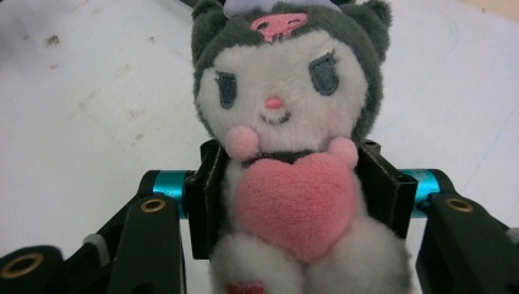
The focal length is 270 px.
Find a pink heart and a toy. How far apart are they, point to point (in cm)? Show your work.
Pink heart: pixel (295, 205), depth: about 6.6 cm
Toy: pixel (288, 123), depth: about 7.8 cm
Gap in the image plane: about 2.1 cm
Depth gap = 7.8 - 6.6 = 1.2 cm
Distance = sqrt(gap in the image plane^2 + depth gap^2) = sqrt(2.1^2 + 1.2^2) = 2.4 cm
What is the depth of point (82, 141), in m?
0.29
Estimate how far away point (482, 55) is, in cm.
26.1
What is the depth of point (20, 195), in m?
0.27
